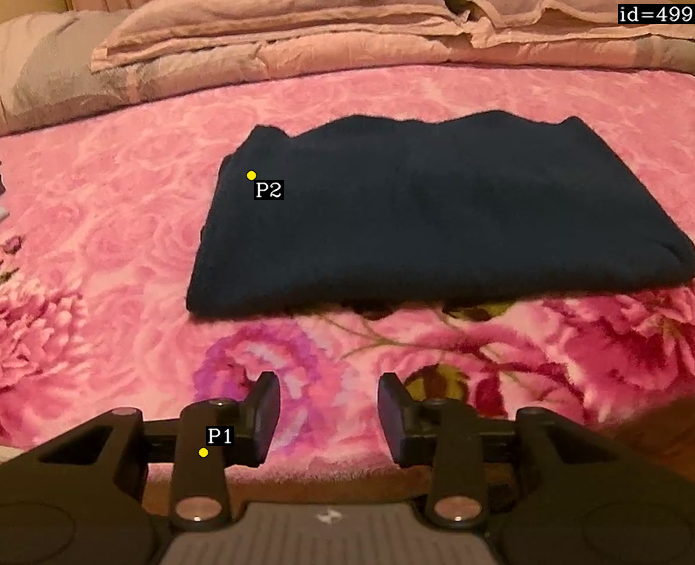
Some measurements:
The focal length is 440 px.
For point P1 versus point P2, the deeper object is point P2.
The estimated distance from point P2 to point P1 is 37 centimeters.
